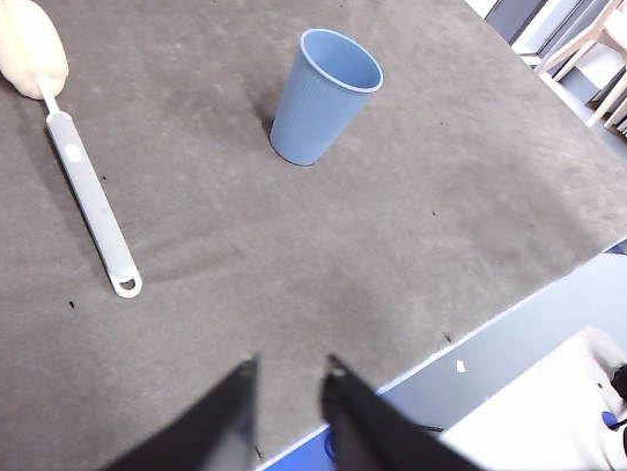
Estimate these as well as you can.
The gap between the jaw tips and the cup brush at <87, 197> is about 31.0 cm.
